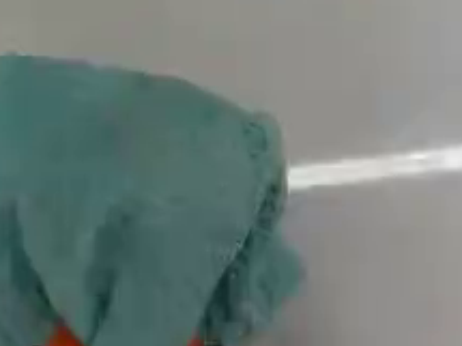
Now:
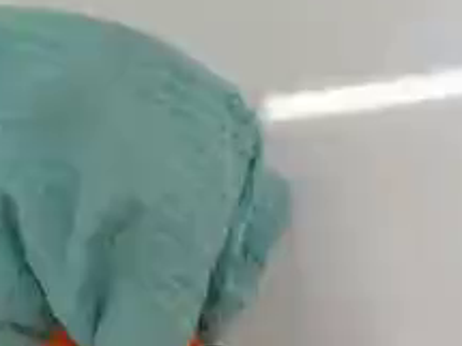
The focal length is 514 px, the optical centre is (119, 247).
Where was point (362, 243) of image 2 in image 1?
[377, 306]
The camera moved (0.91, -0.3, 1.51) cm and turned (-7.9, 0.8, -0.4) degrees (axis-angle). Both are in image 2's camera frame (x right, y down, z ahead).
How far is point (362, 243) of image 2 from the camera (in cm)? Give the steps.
Same point in image 1: (377, 306)
Lens distortion: small
Corrected for the turn = (377, 306) rotated by (7.9, -0.8, 0.4) degrees = (366, 236)
Parallax in y = 236 - 243 = -7 px, too small to triangulate
Depth ≈ 20.7 cm
